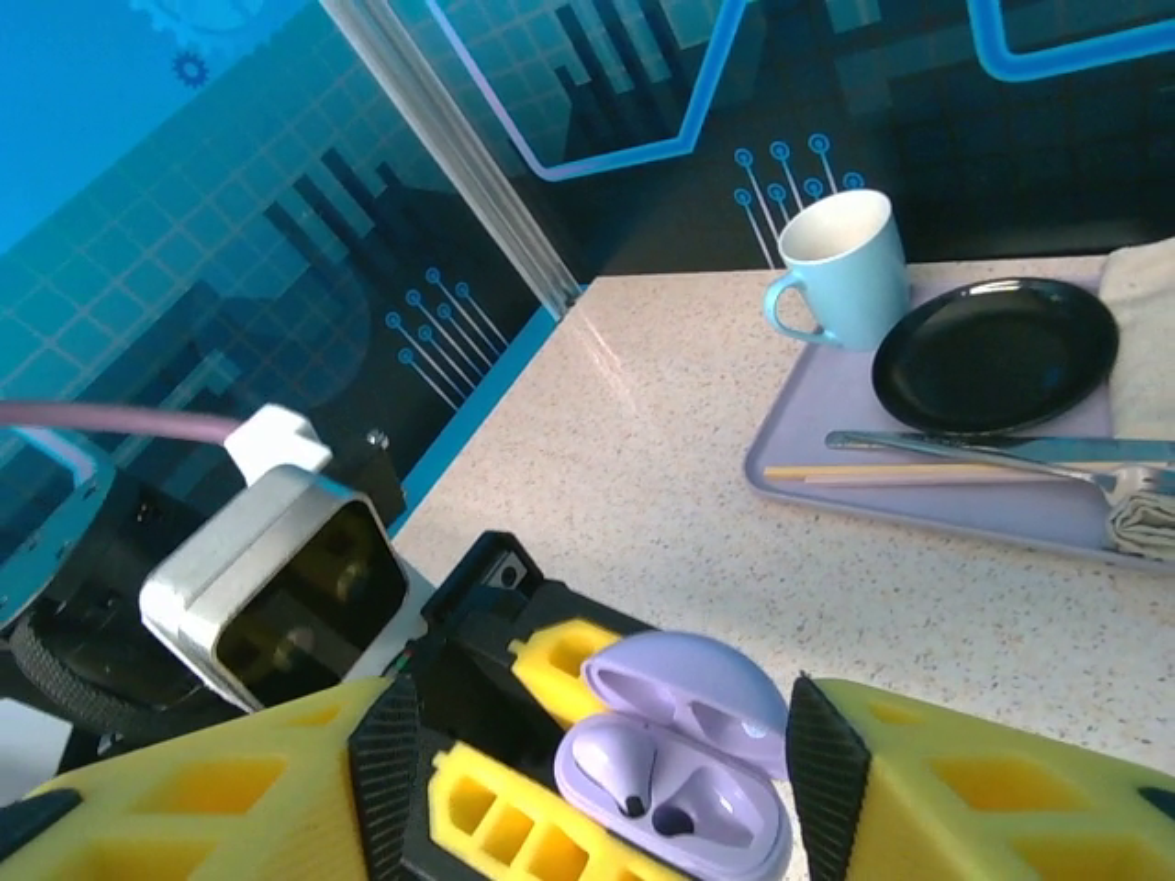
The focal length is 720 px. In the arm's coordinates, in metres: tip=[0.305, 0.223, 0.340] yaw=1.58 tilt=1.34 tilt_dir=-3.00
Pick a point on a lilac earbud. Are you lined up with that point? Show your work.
Lilac earbud: at (614, 753)
Going straight down, the gripper lands at: (762, 855)
Error right in the picture ~ -0.022 m
Error up in the picture ~ 0.019 m
Picture right, in the arm's axes = (cos(yaw), sin(yaw)) = (cos(1.58), sin(1.58)) = (-0.009, 1.000)
Picture up, in the arm's axes = (-sin(yaw), cos(yaw)) = (-1.000, -0.009)
Move = error right * picture right + error up * picture up = -0.022 * (-0.009, 1.000) + 0.019 * (-1.000, -0.009) = (-0.019, -0.022) m
New position = tip + move = (0.305, 0.223) + (-0.019, -0.022) = (0.286, 0.201) m
Length of the move = sqrt((-0.019)**2 + (-0.022)**2) = 0.029 m
Lined up (within 0.02 m)? 0.029 >= 0.02, so no
